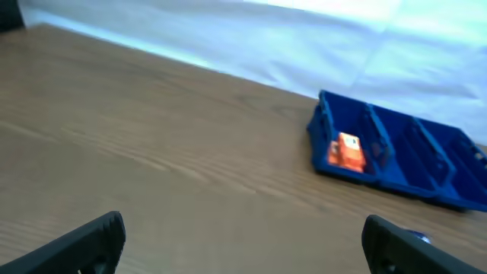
forward gap from the gripper tips along the gripper's pointing direction to the tray at column 426, row 179: 28.2 cm
remaining fingertip advance to the orange candy at column 348, row 152: 29.4 cm
lateral correction for the tray at column 426, row 179: Right
sideways move to the orange candy at column 348, row 152: Right by 16.3 cm
